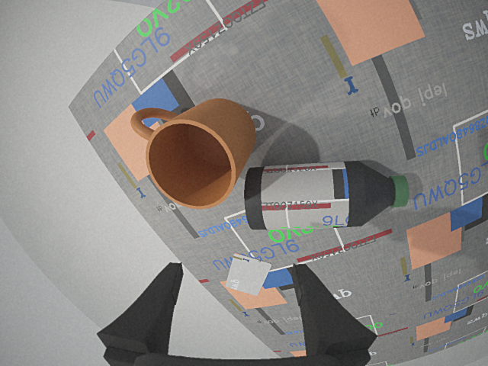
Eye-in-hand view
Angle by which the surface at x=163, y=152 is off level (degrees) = 90
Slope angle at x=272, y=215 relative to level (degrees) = 2
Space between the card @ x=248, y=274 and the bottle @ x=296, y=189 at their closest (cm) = 9.2
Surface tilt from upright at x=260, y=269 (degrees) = 90
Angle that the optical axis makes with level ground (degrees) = 58
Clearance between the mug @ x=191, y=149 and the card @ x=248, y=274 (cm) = 12.9
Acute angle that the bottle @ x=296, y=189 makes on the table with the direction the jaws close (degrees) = 12
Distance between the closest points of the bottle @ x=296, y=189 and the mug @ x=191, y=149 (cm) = 0.5
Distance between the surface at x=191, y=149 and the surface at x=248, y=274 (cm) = 20.2
